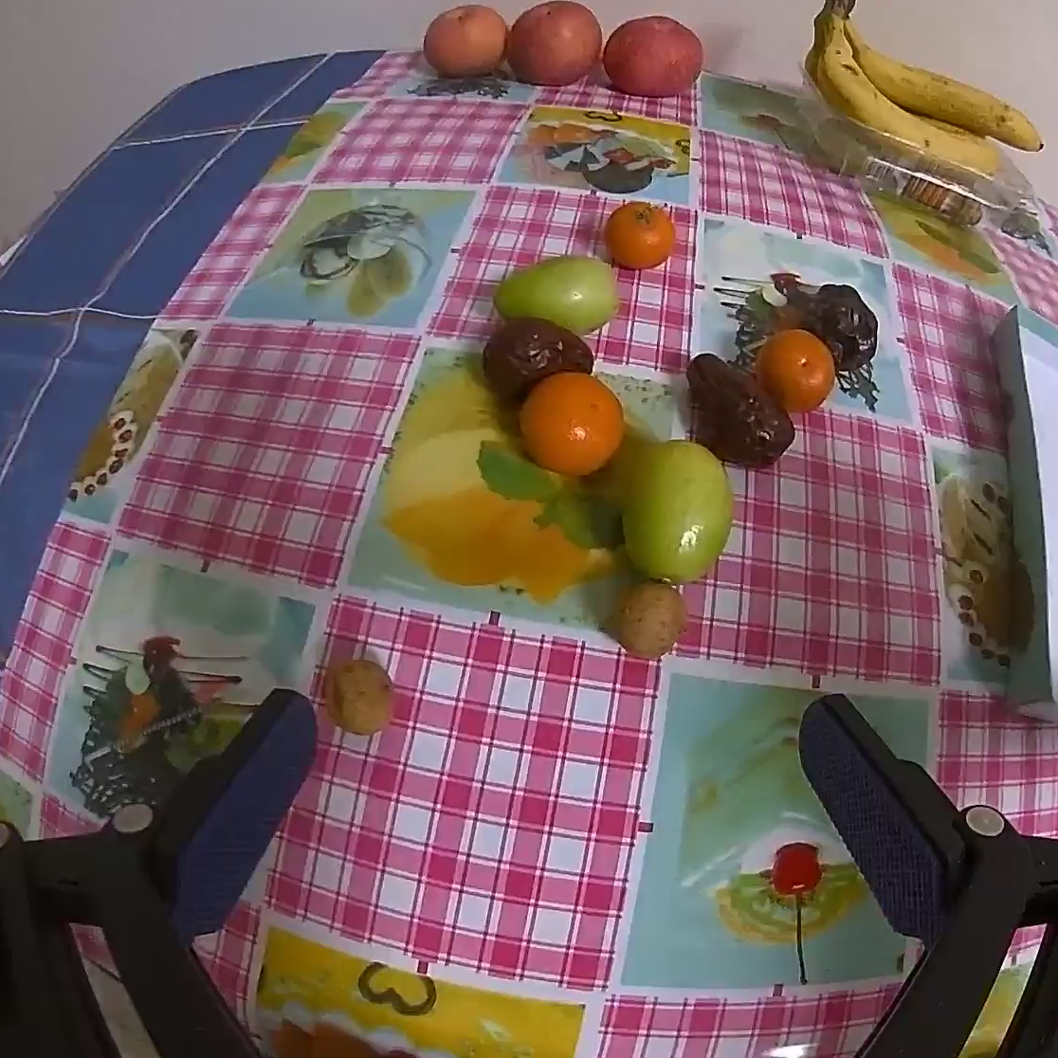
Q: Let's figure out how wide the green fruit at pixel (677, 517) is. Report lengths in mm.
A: Probably around 36 millimetres.
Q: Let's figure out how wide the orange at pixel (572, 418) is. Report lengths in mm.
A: Probably around 37 millimetres.
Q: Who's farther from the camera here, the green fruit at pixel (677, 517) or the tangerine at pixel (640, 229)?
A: The tangerine is further away.
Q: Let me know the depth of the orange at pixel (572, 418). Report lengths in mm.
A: 203 millimetres.
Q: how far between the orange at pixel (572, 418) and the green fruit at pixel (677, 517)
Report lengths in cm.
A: Looks like 5 centimetres.
